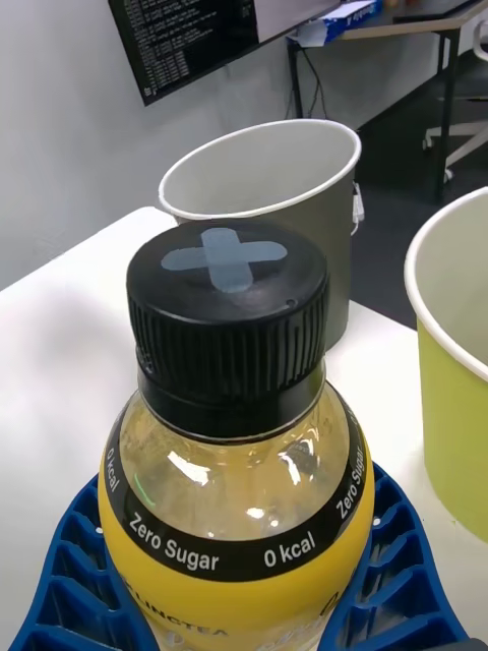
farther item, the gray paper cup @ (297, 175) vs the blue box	the blue box
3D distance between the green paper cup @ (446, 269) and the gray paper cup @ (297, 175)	26.9 centimeters
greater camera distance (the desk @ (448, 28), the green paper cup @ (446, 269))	the desk
